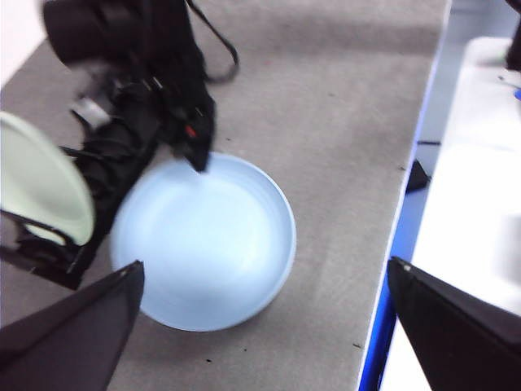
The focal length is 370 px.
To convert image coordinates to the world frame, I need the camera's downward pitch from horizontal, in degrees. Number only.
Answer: 59
